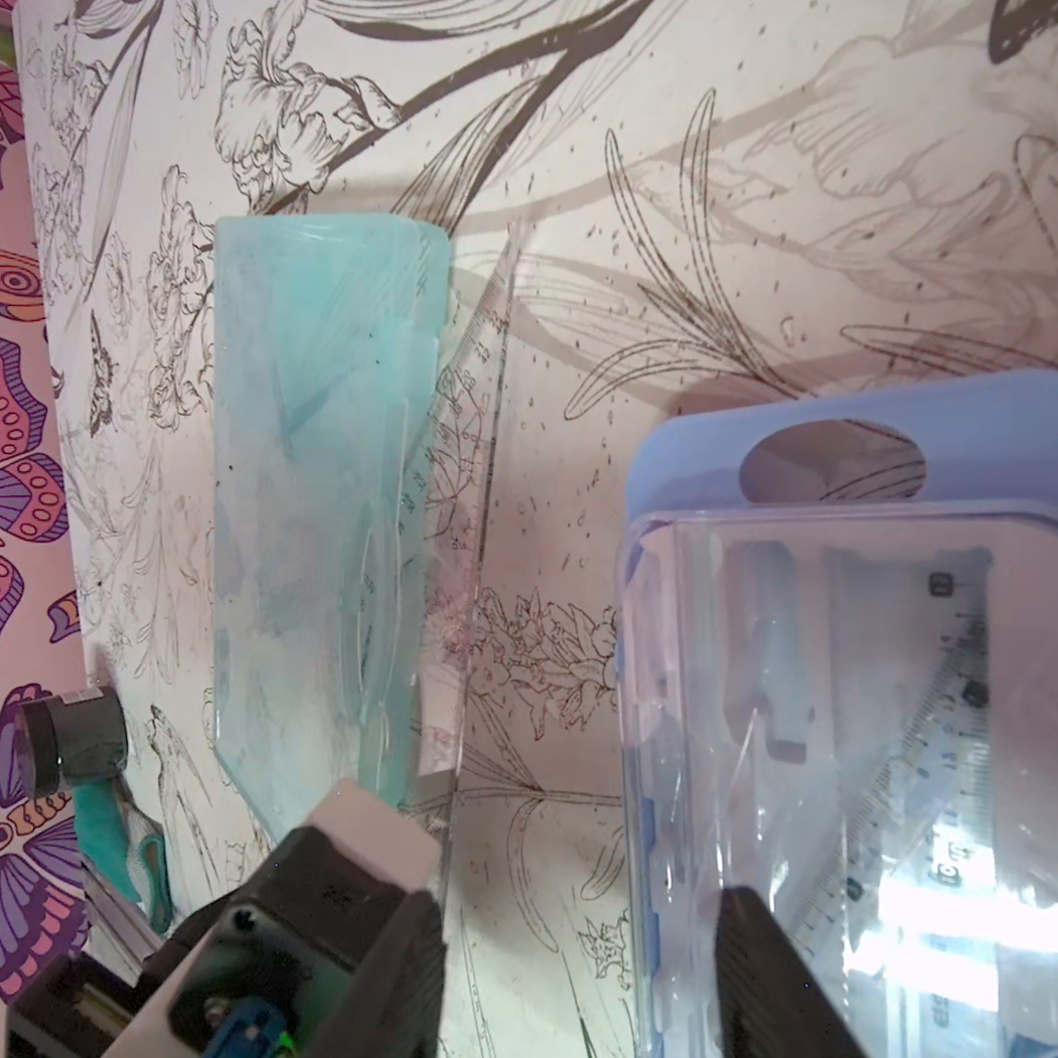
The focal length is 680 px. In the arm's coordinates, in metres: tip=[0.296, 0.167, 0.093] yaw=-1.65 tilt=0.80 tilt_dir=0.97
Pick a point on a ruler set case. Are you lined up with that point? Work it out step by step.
Ruler set case: pixel (883, 410)
Where the gripper would land if lowered straight down: (797, 770)
Error right in the image ≈ 0.014 m
Error up in the image ≈ 0.071 m
Image right, in the arm's axes = (cos(yaw), sin(yaw)) = (cos(-1.65), sin(-1.65)) = (-0.079, -0.997)
Image up, in the arm's axes = (-sin(yaw), cos(yaw)) = (0.997, -0.079)
Move = error right × image right + error up × image up = 0.014 × (-0.079, -0.997) + 0.071 × (0.997, -0.079) = (0.070, -0.020) m
Goal = tip + move = (0.296, 0.167) + (0.070, -0.020) = (0.366, 0.147) m
Distance to move = √(0.070² + (-0.020)²) = 0.073 m
Lined up (within 0.02 m)? 0.073 ≥ 0.02, so no
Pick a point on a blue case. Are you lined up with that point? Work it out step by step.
Blue case: pixel (1042, 425)
Where the gripper would land if lowered straight down: (797, 770)
Error right in the image ≈ 0.041 m
Error up in the image ≈ 0.067 m
Image right, in the arm's axes = (cos(yaw), sin(yaw)) = (cos(-1.65), sin(-1.65)) = (-0.079, -0.997)
Image up, in the arm's axes = (-sin(yaw), cos(yaw)) = (0.997, -0.079)
Move = error right × image right + error up × image up = 0.041 × (-0.079, -0.997) + 0.067 × (0.997, -0.079) = (0.064, -0.046) m
Goal = tip + move = (0.296, 0.167) + (0.064, -0.046) = (0.360, 0.121) m
Distance to move = √(0.064² + (-0.046)²) = 0.079 m
Lined up (within 0.02 m)? 0.079 ≥ 0.02, so no
